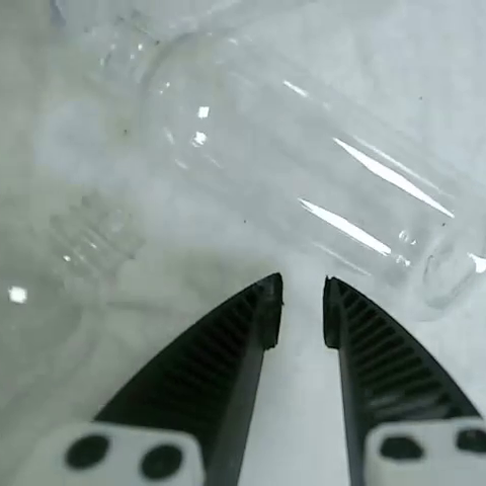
Measure the width of the bottle at x=266, y=141 from the image. Use a full sentence. Answer: The bottle at x=266, y=141 is approximately 0.053 m in width.
Report the longest visible dimension of the bottle at x=266, y=141. Use a full sentence. Answer: The actual length of the bottle at x=266, y=141 is close to 0.152 m.
